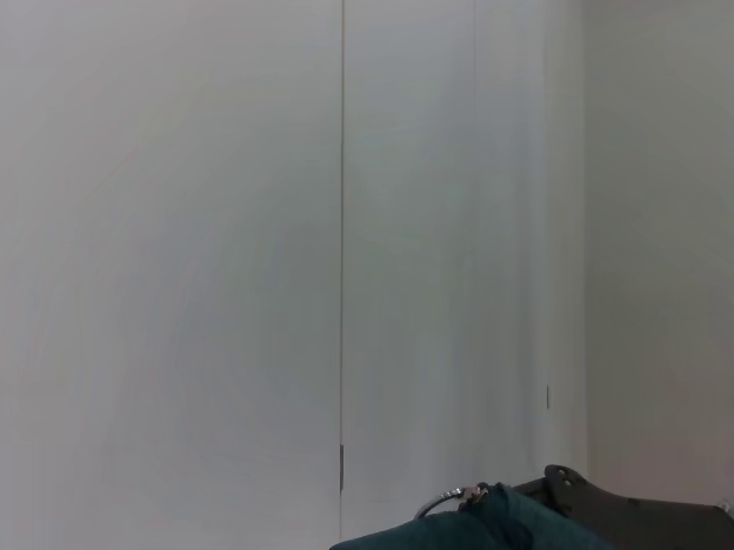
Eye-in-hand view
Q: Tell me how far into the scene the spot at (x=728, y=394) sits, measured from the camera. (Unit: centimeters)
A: Maybe 163.8 cm.
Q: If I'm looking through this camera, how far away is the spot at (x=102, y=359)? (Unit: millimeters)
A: About 448 mm from the camera.
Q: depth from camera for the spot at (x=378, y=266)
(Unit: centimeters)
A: Depth: 77.7 cm.
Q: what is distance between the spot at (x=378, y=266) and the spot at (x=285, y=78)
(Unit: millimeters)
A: approx 236 mm
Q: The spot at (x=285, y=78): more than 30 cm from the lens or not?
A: yes
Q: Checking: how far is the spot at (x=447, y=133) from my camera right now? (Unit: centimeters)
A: 95.4 cm from the camera.
